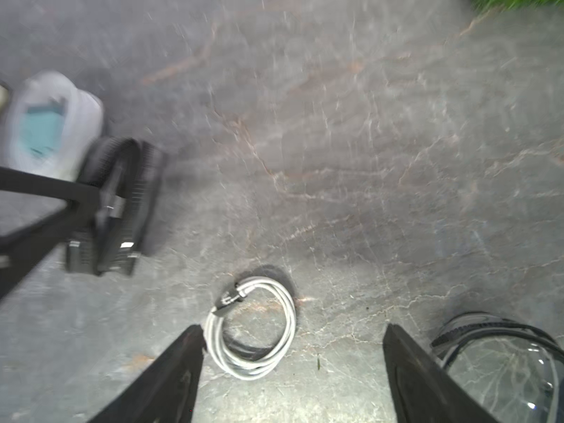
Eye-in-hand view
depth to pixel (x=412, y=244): 18.2 cm
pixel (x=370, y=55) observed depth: 21.8 cm
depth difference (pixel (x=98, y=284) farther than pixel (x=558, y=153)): 6.6 cm
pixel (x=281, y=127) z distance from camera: 22.5 cm
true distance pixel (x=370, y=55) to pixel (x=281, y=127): 10.5 cm
